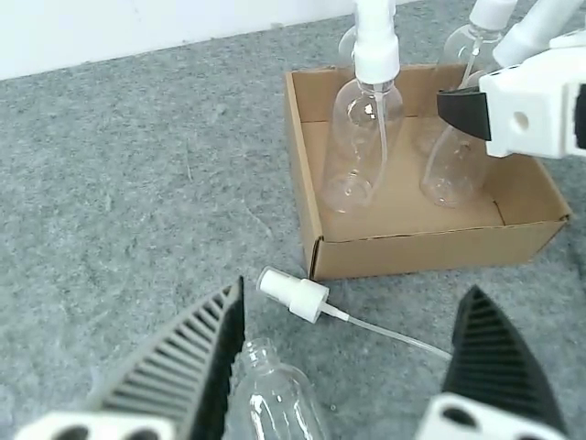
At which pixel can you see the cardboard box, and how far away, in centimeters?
[430, 252], 25.2 centimeters

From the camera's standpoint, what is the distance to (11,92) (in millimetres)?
377

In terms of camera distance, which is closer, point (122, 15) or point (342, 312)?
point (342, 312)

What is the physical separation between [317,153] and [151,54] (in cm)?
21.2

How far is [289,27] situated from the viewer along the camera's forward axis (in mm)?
454

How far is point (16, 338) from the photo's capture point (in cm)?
24.5

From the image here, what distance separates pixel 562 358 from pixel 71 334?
0.955 feet

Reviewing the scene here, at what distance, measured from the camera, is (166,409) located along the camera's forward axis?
0.256 feet

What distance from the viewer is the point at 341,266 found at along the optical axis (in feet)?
0.837

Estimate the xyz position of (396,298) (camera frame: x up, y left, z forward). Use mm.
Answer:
(-49, -67, 264)

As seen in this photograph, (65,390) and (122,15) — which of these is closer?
(65,390)

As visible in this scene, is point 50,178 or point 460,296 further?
point 50,178

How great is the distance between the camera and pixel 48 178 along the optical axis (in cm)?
31.8

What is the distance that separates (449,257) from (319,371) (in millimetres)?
108

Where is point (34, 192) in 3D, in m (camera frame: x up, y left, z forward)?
(0.022, 0.192, 0.310)

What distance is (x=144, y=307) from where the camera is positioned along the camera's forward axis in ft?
0.845

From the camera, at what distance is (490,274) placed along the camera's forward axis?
27.5cm
